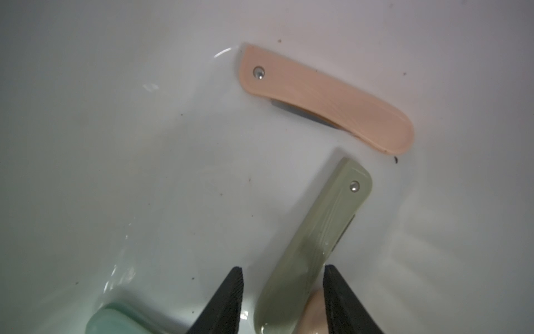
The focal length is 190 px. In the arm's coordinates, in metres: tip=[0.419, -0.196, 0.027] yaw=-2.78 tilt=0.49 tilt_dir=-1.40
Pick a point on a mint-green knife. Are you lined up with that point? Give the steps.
Mint-green knife: at (345, 190)
Where the gripper would land: (274, 267)
Error right in the image ≈ 0.038 m
Error up in the image ≈ 0.038 m
Image right, in the arm's axes = (cos(yaw), sin(yaw)) = (cos(-2.78), sin(-2.78)) = (-0.935, -0.354)
Image up, in the arm's axes = (-sin(yaw), cos(yaw)) = (0.354, -0.935)
Move = error right · image right + error up · image up = 0.038 · (-0.935, -0.354) + 0.038 · (0.354, -0.935) = (-0.022, -0.049) m
New position = tip + move = (0.419, -0.196) + (-0.022, -0.049) = (0.397, -0.245) m
Distance to move = √((-0.022)² + (-0.049)²) = 0.054 m
Lined up (within 0.02 m)? 0.054 ≥ 0.02, so no
